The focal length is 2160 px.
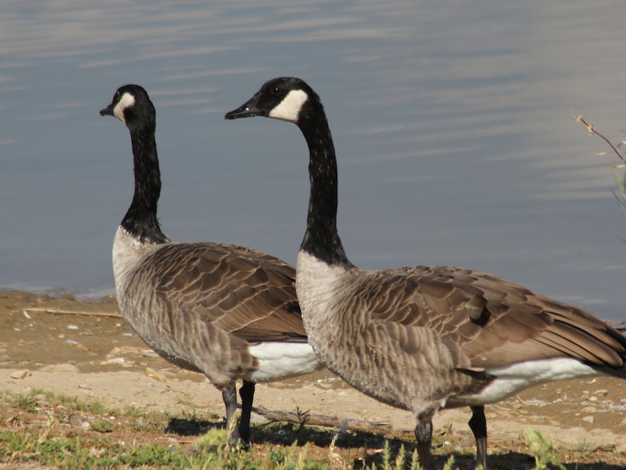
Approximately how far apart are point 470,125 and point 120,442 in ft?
59.0

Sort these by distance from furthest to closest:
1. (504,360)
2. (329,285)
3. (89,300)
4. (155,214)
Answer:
(89,300), (155,214), (329,285), (504,360)

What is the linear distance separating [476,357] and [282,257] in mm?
12275

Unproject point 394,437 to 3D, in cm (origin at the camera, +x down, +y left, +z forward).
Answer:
(143, -58, 1526)

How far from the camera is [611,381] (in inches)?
685

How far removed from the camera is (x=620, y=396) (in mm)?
16743

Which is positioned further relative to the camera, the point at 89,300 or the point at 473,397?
the point at 89,300

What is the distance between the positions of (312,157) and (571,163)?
14.1m

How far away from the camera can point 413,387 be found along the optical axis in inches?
470

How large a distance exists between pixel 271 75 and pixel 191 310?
69.0 feet

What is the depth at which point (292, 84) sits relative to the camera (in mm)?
14572

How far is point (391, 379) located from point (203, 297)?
272 centimetres

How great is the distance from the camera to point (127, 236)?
1709 cm

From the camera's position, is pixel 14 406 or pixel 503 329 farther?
pixel 14 406

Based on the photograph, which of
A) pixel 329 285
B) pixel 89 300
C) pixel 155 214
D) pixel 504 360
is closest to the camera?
pixel 504 360

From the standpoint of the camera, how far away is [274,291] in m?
14.5

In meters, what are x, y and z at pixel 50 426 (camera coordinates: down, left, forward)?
(1.21, 1.66, 13.68)

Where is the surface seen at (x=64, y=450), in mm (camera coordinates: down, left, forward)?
(1210, 1397, 12156)

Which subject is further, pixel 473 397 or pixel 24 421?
pixel 24 421

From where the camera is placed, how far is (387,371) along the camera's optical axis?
39.6ft

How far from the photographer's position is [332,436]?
597 inches

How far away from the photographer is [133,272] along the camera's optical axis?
1602 centimetres

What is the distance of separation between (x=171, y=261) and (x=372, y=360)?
3.40 metres
